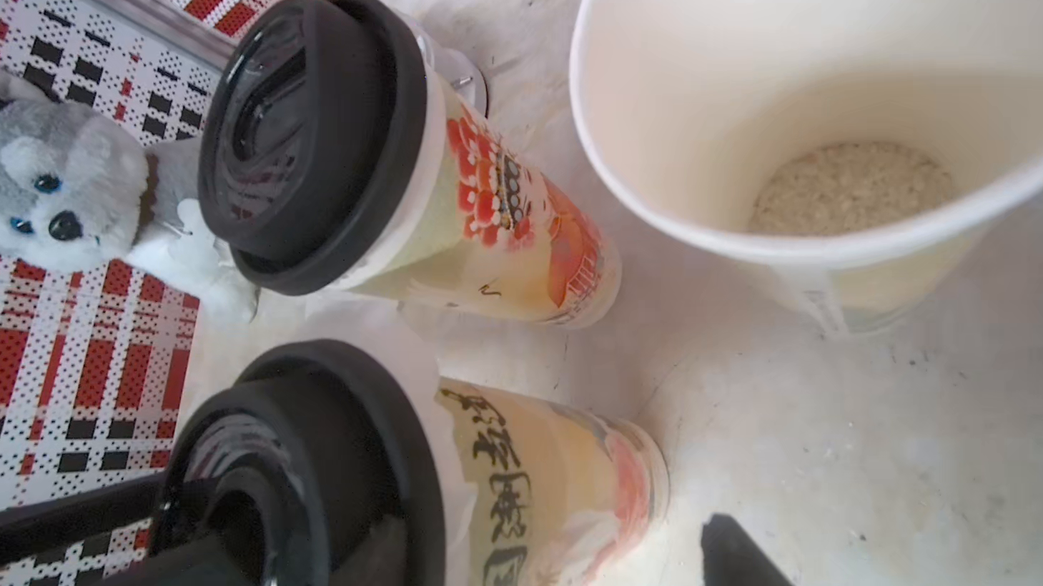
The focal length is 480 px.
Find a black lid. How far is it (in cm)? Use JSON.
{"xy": [320, 99], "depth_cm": 11.4}
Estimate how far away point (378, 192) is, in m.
0.129
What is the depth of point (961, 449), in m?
0.176
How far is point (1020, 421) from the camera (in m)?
0.170
